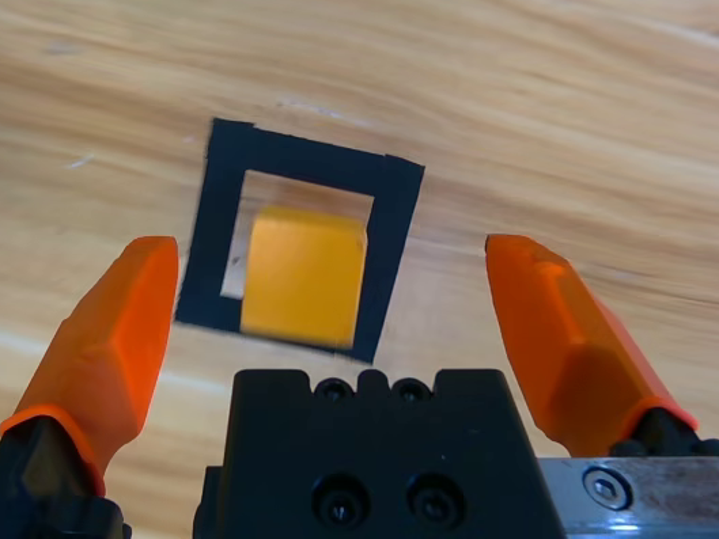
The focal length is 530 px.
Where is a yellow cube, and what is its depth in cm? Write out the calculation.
Pixel: (306, 254)
Endpoints: (247, 268), (360, 284)
Size in the image = √((360 − 247)² + (284 − 268)²) = 114 px
Actual size ≈ 3.8 cm
Distance = focal length × actual size / size in the image = 530 × 3.8 / 114 = 17.7 cm
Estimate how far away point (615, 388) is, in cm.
9.5
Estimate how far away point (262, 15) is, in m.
0.245
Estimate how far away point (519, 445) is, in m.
0.071
